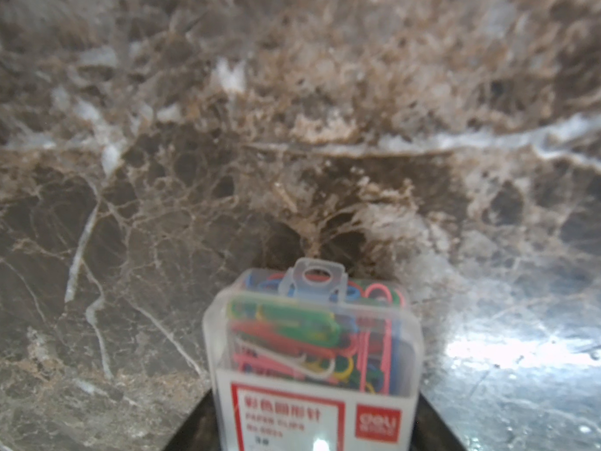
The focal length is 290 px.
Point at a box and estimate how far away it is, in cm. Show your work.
Pixel: (325, 433)
Endpoints: (212, 380), (419, 378)
Size in pixels = sqrt((419 - 212)^2 + (380 - 378)^2) = 207 px
True size: about 4.9 cm
Distance from the camera = focal length * true size / size in pixels = 290 * 4.9 / 207 = 6.9 cm
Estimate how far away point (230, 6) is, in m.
0.07
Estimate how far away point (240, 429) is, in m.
0.08
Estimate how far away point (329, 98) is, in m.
0.07
